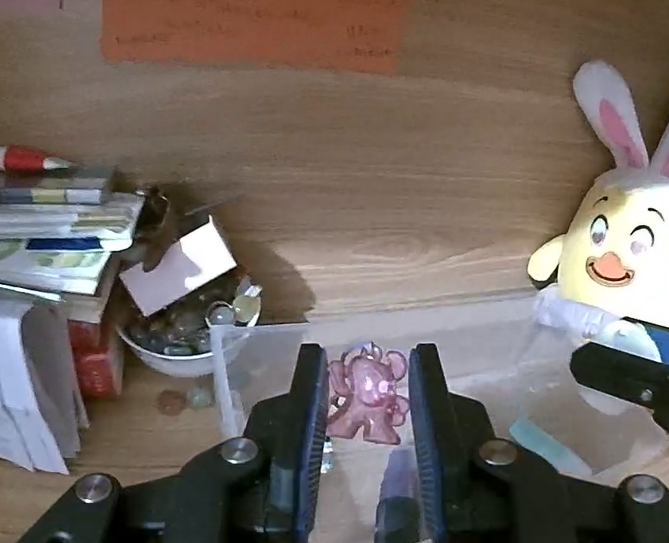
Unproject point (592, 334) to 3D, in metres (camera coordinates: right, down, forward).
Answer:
(0.207, 0.054, 0.350)

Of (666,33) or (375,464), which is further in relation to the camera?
(666,33)

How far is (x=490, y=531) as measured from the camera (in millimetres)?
65

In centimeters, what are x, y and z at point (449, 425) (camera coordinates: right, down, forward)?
(2.2, 3.0, 8.7)

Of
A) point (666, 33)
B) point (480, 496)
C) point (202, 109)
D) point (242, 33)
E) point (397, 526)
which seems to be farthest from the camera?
point (666, 33)

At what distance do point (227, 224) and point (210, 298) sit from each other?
6.8 centimetres

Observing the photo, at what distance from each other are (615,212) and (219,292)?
1.072 feet

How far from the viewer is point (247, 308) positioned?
1.111 feet

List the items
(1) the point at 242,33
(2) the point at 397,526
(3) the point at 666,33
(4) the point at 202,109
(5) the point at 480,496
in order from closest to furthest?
1. (5) the point at 480,496
2. (2) the point at 397,526
3. (1) the point at 242,33
4. (4) the point at 202,109
5. (3) the point at 666,33

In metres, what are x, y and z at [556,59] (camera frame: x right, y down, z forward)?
(0.185, -0.177, 0.347)

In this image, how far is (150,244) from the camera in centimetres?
27.4

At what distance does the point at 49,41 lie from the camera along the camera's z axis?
0.257 metres

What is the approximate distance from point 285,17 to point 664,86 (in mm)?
379

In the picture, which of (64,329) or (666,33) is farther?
(666,33)

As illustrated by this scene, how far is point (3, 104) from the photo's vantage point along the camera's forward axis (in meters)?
0.269

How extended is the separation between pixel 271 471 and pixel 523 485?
42mm

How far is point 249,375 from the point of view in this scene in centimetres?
31.5

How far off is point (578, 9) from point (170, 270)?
37.6 centimetres

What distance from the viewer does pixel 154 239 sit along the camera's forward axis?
27.7 centimetres

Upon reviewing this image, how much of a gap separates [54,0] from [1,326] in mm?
210

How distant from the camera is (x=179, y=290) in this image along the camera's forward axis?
0.994ft

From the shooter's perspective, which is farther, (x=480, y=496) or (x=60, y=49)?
(x=60, y=49)

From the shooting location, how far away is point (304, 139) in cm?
34.7
